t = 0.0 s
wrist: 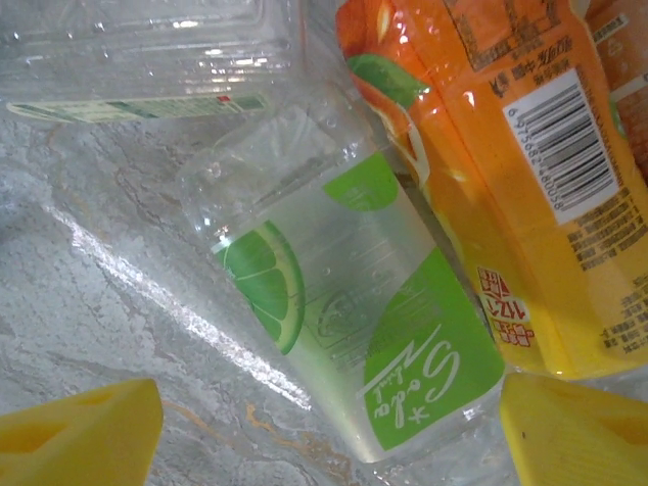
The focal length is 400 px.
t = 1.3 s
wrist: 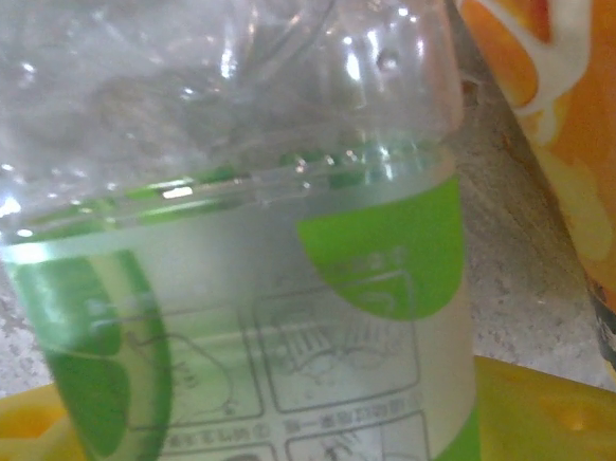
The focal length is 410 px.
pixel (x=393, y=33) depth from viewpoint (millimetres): 86
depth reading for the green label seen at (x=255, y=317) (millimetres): 57
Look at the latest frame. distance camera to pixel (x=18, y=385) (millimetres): 108
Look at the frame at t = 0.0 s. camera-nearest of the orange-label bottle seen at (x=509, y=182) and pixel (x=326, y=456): orange-label bottle seen at (x=509, y=182)
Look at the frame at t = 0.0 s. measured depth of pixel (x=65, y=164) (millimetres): 154
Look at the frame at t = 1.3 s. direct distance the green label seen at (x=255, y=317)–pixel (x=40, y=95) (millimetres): 72
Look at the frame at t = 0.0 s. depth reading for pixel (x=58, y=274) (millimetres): 160
